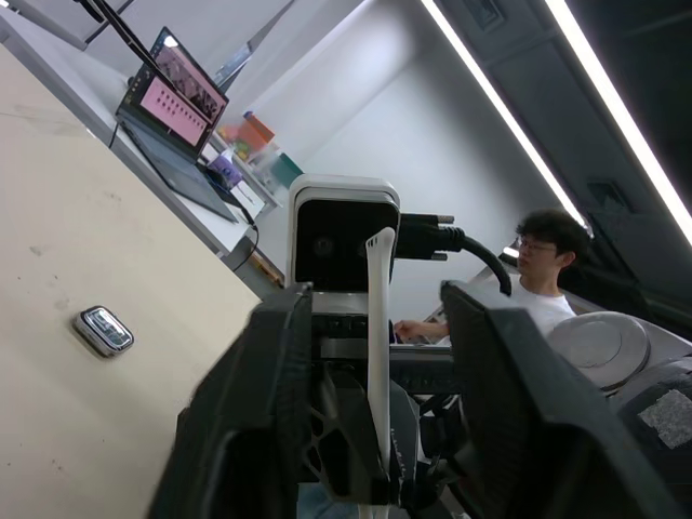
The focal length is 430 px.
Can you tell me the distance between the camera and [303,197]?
172mm

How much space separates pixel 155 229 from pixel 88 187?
0.10 m

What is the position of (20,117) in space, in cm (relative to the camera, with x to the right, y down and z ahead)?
(-37.2, -16.2, 48.5)

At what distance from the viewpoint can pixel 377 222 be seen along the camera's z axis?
17.3 cm

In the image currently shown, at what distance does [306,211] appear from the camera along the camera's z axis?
0.565 ft

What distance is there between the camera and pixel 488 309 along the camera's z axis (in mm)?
76

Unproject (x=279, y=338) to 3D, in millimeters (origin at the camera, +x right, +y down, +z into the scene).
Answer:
(-11, 14, 72)

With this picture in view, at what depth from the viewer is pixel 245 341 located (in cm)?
7.2

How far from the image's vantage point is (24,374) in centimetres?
23.3

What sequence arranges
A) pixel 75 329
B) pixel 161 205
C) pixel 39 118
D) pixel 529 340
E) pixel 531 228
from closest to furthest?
1. pixel 529 340
2. pixel 75 329
3. pixel 39 118
4. pixel 161 205
5. pixel 531 228

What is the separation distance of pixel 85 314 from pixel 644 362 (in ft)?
1.26

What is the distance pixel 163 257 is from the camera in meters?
0.53

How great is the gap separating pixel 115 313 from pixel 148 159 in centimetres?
60.8

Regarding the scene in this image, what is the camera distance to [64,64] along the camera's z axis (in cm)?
89.5

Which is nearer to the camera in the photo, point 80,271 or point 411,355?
point 411,355

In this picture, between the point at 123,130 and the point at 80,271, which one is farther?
the point at 123,130

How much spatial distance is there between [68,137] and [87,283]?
1.074ft
